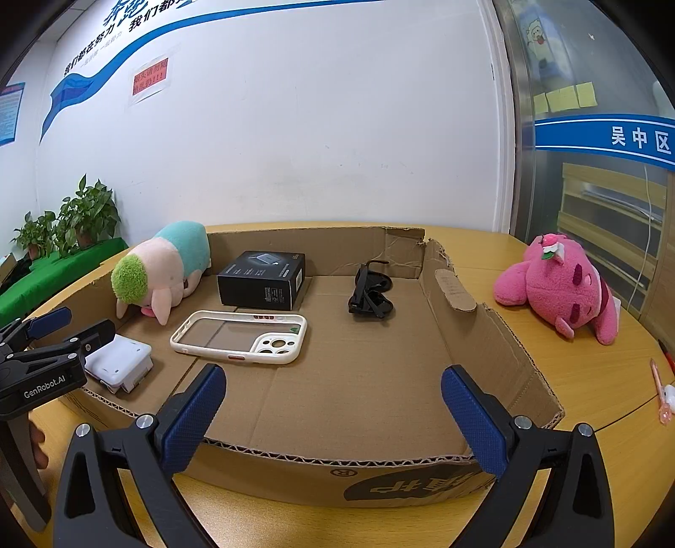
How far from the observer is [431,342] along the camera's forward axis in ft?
0.86

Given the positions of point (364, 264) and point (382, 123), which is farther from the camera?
point (382, 123)

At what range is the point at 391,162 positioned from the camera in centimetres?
75.3

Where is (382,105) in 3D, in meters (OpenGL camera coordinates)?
(0.156, 0.595, -0.667)

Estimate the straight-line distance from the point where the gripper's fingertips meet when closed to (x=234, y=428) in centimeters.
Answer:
11.2

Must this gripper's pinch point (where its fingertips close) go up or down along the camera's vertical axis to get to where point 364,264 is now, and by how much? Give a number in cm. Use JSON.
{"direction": "up", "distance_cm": 8.0}

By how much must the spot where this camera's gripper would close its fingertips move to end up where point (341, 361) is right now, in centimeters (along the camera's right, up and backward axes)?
(0.6, -3.1, -11.4)

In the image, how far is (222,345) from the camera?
261 millimetres

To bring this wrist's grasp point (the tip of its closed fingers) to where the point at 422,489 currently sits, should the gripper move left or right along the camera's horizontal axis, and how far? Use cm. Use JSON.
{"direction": "right", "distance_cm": 4.4}

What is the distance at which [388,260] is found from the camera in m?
0.41

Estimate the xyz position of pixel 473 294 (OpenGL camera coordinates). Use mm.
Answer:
(221, -5, -370)

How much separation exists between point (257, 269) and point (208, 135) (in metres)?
0.78

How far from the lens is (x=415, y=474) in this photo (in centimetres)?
8.6

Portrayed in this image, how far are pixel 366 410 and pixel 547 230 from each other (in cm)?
85.7

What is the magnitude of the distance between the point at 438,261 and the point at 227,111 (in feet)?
2.93

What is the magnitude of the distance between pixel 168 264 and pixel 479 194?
0.91 m

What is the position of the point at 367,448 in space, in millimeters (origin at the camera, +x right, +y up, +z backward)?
(24, -111, -158)

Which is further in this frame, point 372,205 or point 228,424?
point 372,205

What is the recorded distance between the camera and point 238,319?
0.30 metres

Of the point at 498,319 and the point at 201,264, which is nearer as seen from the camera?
the point at 498,319

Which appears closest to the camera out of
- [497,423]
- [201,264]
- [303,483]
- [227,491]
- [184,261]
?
[497,423]

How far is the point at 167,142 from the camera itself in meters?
0.77

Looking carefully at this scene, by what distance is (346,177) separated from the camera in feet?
2.60

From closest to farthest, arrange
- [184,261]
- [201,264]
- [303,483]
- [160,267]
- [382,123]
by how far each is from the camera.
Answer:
[303,483] → [160,267] → [184,261] → [201,264] → [382,123]

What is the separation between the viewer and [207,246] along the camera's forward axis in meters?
0.38

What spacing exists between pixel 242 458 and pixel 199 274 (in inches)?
13.12

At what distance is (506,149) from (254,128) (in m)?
0.88
